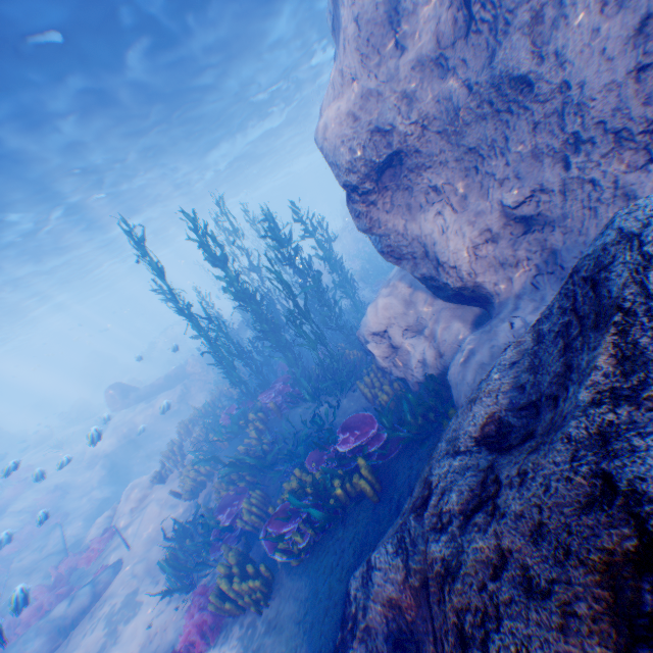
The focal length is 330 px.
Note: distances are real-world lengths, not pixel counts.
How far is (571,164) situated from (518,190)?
0.78 metres

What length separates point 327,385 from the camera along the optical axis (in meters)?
9.91

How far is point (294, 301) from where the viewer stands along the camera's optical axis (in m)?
9.98

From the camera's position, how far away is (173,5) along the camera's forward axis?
9.55m

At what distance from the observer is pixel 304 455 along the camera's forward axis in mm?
8781

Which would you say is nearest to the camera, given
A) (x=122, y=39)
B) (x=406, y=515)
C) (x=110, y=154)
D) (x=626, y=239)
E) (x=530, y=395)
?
(x=626, y=239)

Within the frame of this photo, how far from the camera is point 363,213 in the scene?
7.22m

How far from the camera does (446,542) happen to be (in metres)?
2.98

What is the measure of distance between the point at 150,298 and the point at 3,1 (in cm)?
6124

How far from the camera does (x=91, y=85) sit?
10445mm

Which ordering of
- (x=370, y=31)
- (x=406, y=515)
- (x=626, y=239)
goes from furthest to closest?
(x=370, y=31) → (x=406, y=515) → (x=626, y=239)

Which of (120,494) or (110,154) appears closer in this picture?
(110,154)

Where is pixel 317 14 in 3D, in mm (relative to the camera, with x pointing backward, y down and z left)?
(-14750, -14082, 392)

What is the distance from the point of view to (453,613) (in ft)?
8.24

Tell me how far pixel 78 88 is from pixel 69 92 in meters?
0.28

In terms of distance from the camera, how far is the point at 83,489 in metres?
20.8

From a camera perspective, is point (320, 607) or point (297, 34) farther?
point (297, 34)

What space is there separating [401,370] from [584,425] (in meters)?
5.99

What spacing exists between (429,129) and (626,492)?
254 inches

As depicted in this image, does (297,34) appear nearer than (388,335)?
No

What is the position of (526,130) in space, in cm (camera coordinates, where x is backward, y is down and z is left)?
(-523, -315, -321)

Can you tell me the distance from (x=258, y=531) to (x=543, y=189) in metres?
9.37

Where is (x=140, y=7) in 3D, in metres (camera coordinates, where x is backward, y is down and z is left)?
(-8.93, -8.72, 5.09)
